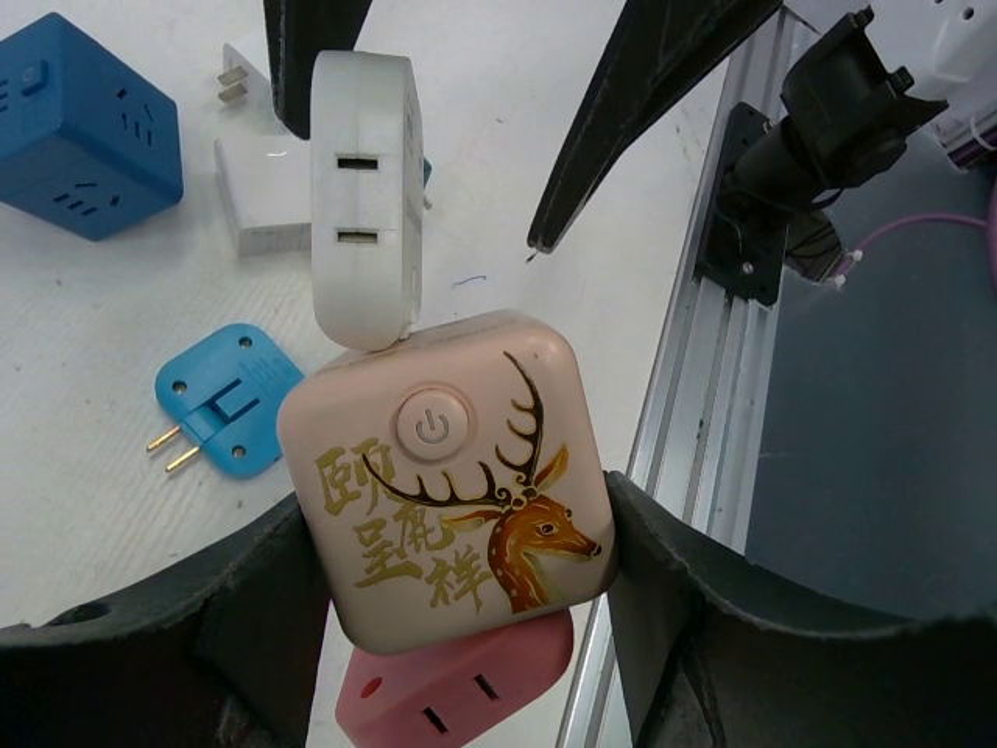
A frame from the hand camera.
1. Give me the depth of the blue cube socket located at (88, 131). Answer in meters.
0.236 m
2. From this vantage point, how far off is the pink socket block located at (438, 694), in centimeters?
12.0 cm
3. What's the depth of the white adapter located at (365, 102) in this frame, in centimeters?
10.6 cm
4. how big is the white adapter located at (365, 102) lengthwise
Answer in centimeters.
5.3 cm
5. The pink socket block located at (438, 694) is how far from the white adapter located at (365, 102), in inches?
4.4 in
